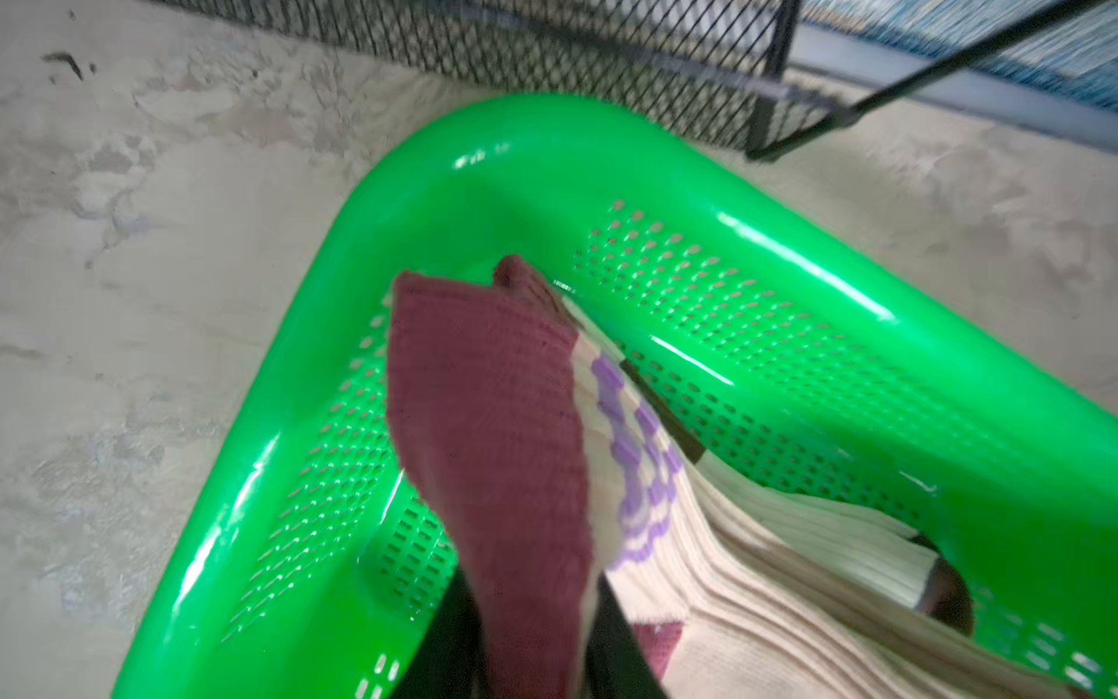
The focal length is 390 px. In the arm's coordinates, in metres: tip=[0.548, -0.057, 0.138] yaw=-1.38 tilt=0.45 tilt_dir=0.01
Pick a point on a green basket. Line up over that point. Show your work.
Green basket: pixel (836, 384)
Going straight down, the gripper lands at: (524, 436)
Offset right in the image ≈ 0.128 m
Offset up in the image ≈ 0.030 m
Image right, in the arm's axes = (cos(yaw), sin(yaw)) = (cos(-1.38), sin(-1.38)) = (0.190, -0.982)
Image up, in the arm's axes = (-sin(yaw), cos(yaw)) = (0.982, 0.190)
Move = offset right × image right + offset up × image up = 0.128 × (0.190, -0.982) + 0.030 × (0.982, 0.190) = (0.054, -0.120) m
Goal = tip + move = (0.548, -0.057) + (0.054, -0.120) = (0.602, -0.177) m
Length of the move = √(0.054² + (-0.120)²) = 0.132 m
Already lined up (within 0.02 m)? 0.132 ≥ 0.02, so no
